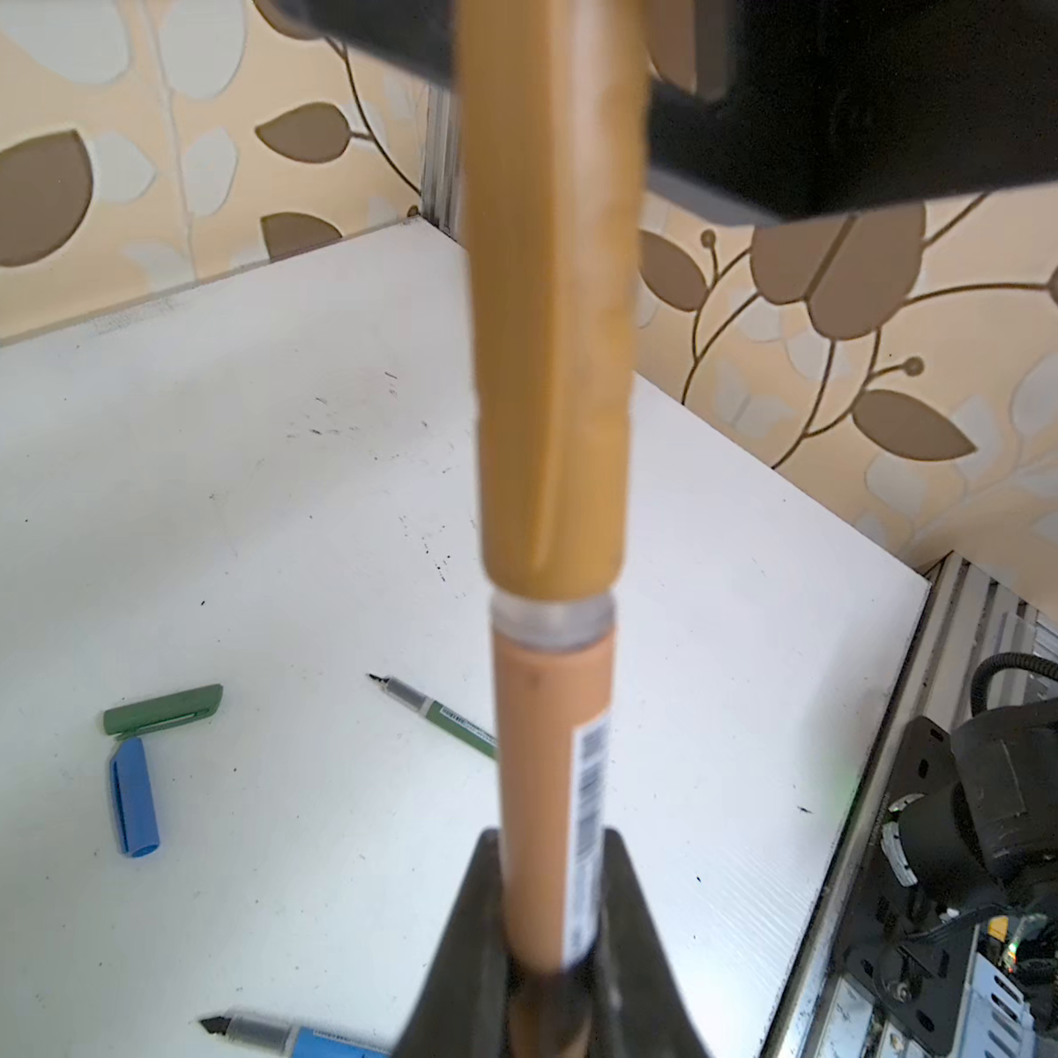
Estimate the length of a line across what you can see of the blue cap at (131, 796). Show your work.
Real size ~ 5.8 cm
Edges: (123, 741), (141, 855)
Size in the image = sqrt((141 - 123)**2 + (855 - 741)**2) = 115 px
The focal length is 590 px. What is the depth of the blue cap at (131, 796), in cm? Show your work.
Depth = focal length * real size / size in the image = 590 * 5.8 / 115 = 29.8 cm
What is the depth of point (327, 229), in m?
0.691
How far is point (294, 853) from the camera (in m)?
0.319
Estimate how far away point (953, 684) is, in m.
0.498
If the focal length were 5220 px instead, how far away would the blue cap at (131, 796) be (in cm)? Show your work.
Depth = focal length * real size / size in the image = 5220 * 5.8 / 115 = 263.3 cm
